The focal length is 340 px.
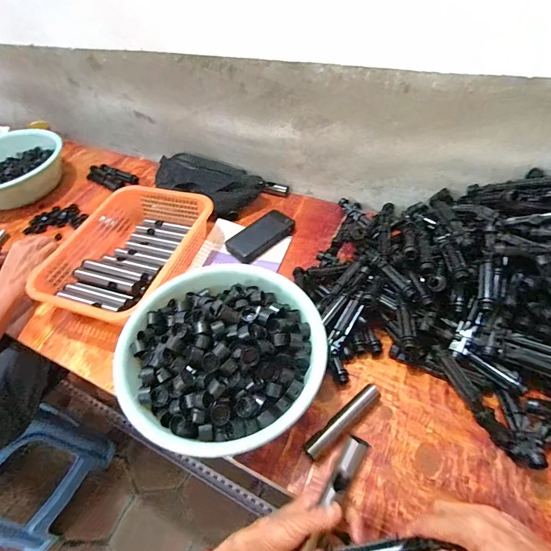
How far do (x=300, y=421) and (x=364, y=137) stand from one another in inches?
21.92

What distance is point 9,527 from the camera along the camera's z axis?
2.719ft

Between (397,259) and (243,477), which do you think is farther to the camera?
(243,477)

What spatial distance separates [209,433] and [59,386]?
1.003m

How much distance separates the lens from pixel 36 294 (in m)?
0.605

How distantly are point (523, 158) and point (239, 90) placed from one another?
1.812 feet

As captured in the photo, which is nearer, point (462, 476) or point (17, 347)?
point (462, 476)

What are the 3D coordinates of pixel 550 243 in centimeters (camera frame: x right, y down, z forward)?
(39.9, -4.5, 52.6)

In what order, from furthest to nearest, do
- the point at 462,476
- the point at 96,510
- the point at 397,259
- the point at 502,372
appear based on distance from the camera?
the point at 96,510 → the point at 397,259 → the point at 502,372 → the point at 462,476

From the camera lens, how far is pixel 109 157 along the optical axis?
3.480 ft

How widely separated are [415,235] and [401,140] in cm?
20.3

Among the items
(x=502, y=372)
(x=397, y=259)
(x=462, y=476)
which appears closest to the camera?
(x=462, y=476)

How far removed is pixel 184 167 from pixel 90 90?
0.345m

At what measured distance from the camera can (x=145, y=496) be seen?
1015 mm

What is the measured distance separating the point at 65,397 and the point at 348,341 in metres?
1.098

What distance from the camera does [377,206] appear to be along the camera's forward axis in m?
0.807

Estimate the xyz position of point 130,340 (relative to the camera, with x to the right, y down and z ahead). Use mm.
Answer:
(-224, 100, 514)

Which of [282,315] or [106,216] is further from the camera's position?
[106,216]

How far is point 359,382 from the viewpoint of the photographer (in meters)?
0.544

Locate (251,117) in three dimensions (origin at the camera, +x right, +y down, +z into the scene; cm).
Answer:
(-5.7, -35.3, 78.6)

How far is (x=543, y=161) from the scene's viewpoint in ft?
1.982

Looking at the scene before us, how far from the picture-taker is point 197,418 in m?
0.437

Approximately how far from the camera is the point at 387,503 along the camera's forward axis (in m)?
0.434
